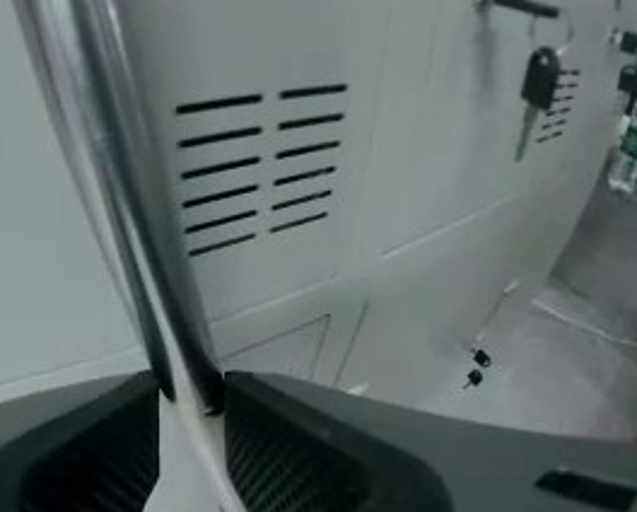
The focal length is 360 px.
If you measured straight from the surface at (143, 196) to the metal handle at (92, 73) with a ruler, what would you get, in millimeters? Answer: 31 mm
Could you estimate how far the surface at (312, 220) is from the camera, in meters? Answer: 0.158 m
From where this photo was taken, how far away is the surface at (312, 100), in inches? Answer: 4.7 in
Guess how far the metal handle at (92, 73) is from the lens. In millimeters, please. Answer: 58 mm
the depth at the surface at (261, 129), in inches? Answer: 4.5 in
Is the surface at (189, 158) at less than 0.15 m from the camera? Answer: Yes
